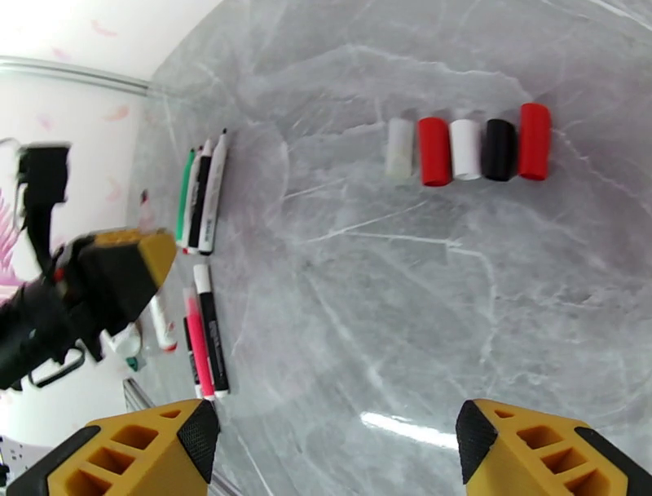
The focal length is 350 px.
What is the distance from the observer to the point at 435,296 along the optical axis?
0.624 feet

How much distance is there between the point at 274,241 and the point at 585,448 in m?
0.27

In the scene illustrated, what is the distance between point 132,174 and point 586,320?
0.79m

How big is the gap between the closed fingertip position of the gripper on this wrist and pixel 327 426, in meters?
0.17

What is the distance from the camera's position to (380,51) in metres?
0.22

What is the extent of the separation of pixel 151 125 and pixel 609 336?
0.74 meters

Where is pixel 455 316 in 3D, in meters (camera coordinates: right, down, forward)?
(0.067, 0.037, 0.181)

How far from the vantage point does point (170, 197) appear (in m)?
0.46

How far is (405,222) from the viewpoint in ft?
0.68

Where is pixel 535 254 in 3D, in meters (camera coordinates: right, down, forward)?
(0.102, 0.002, 0.152)

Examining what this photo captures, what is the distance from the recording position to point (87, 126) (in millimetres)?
600

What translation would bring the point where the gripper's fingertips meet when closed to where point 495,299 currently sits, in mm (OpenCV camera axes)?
(82, -23, 76)

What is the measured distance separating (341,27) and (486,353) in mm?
270

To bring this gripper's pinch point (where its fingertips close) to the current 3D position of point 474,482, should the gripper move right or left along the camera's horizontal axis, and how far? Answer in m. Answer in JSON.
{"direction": "right", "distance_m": 0.037}

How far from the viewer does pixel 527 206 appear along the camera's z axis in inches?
6.14

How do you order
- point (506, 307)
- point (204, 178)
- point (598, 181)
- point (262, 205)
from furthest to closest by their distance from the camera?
point (204, 178) > point (262, 205) > point (506, 307) > point (598, 181)

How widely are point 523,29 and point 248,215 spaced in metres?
0.28

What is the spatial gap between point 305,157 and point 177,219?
0.726 feet

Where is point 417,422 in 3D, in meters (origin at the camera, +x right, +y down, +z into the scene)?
(0.051, 0.106, 0.190)

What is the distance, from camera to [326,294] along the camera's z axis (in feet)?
0.81

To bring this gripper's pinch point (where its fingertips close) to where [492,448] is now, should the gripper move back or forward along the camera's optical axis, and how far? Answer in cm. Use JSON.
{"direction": "back", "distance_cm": 2.3}

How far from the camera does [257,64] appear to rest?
0.33 metres

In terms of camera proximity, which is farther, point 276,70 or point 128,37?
point 128,37

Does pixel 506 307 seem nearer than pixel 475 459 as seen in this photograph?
No

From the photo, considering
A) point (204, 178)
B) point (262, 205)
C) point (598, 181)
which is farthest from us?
point (204, 178)

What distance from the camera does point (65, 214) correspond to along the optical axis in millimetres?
584
